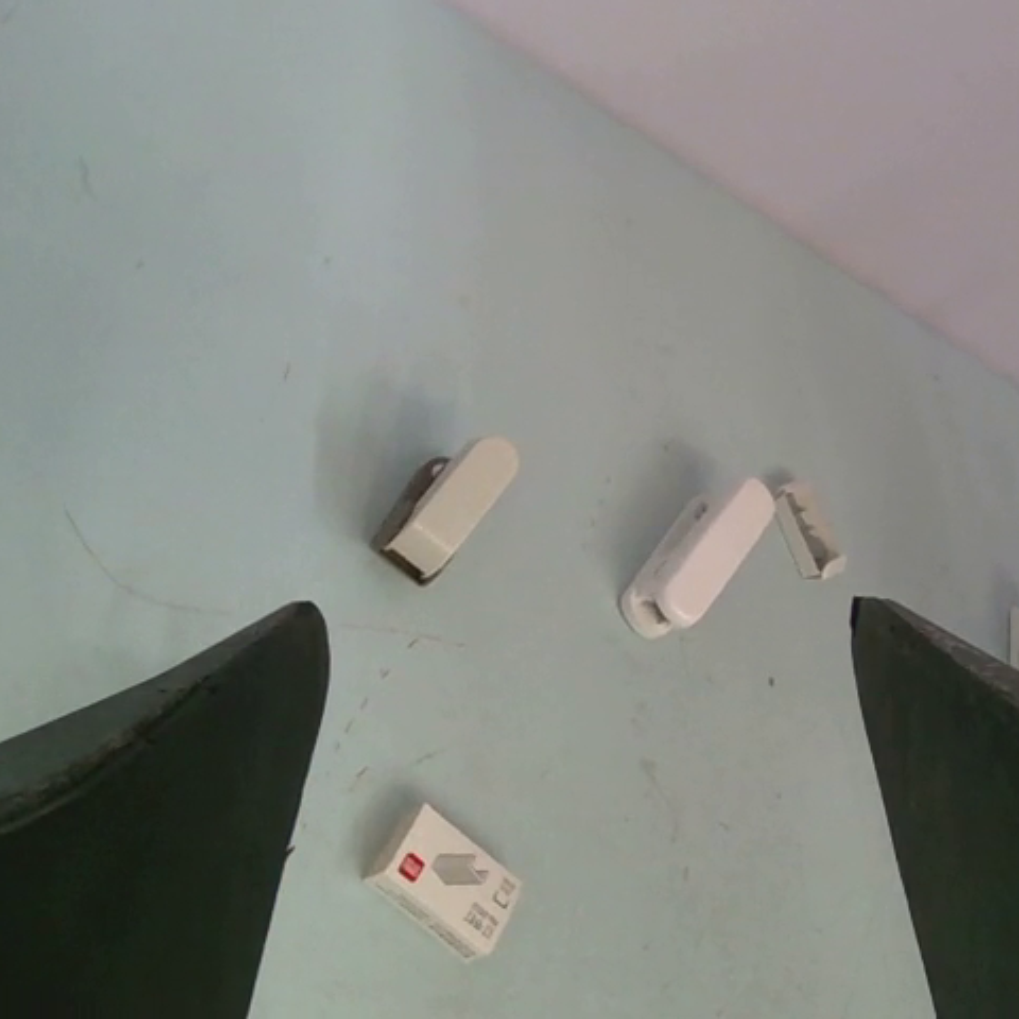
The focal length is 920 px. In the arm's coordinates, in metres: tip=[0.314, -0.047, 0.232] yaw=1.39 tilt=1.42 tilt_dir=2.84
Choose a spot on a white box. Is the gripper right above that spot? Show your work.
White box: pixel (444, 882)
Spot straight below the gripper: (174, 818)
Offset right in the image ~ 0.096 m
Offset up in the image ~ -0.015 m
Image right, in the arm's axes = (cos(yaw), sin(yaw)) = (cos(1.39), sin(1.39)) = (0.180, 0.984)
Image up, in the arm's axes = (-sin(yaw), cos(yaw)) = (-0.984, 0.180)
Move = offset right * image right + offset up * image up = 0.096 * (0.180, 0.984) + (-0.015) * (-0.984, 0.180) = (0.032, 0.092) m
New position = tip + move = (0.314, -0.047) + (0.032, 0.092) = (0.346, 0.045) m
Distance to move = sqrt(0.032**2 + 0.092**2) = 0.097 m
Lined up (within 0.02 m)? 0.097 >= 0.02, so no
